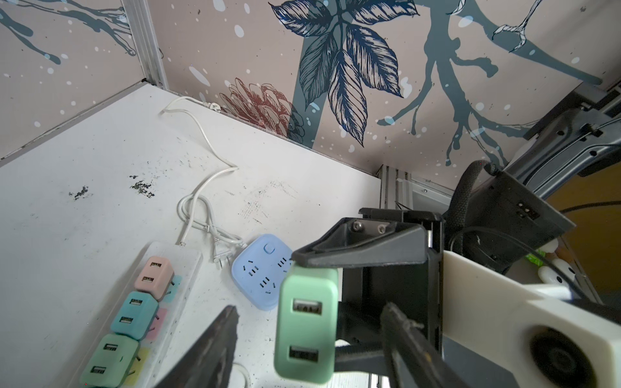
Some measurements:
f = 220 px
Should I advise someone starting from the mint-green plug near [307, 322] to search to the right in the image for the long white power strip near [188, 268]? no
If a divider is placed between the long white power strip near [188, 268] and the mint-green plug near [307, 322], on which side of it in the image does the long white power strip near [188, 268] end up, left or right? left
